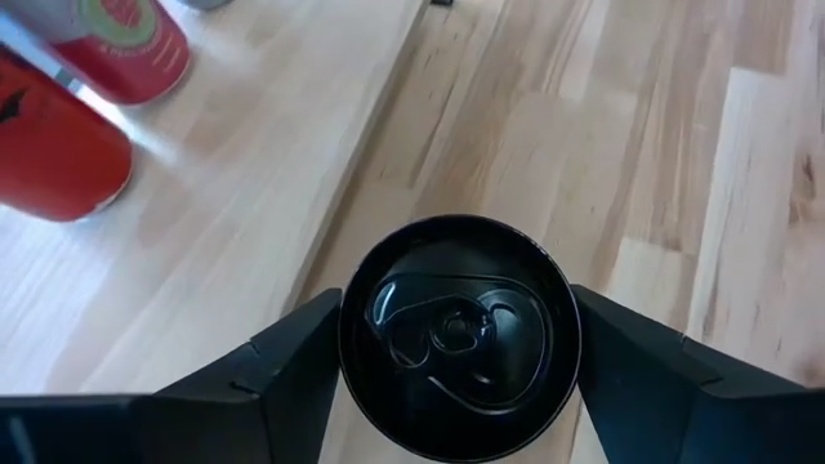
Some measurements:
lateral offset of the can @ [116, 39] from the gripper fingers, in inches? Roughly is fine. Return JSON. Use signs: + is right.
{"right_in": -7}

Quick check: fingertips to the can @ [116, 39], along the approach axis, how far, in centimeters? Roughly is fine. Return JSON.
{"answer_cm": 14}

